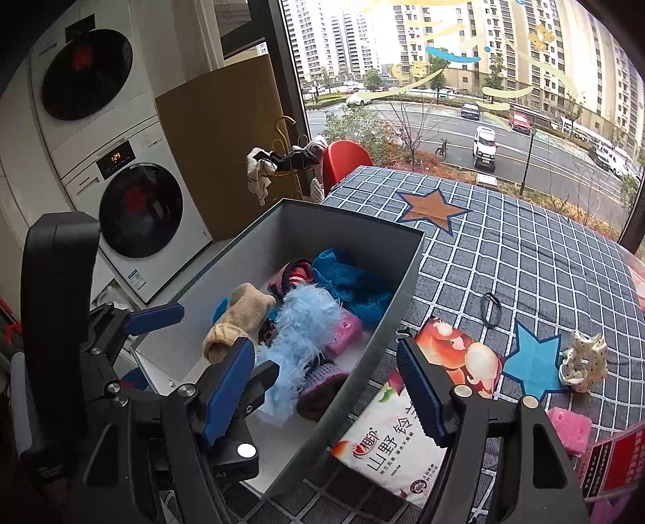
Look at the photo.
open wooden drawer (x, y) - no open wooden drawer in this image
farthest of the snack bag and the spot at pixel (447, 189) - the spot at pixel (447, 189)
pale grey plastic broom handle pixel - pale grey plastic broom handle not found
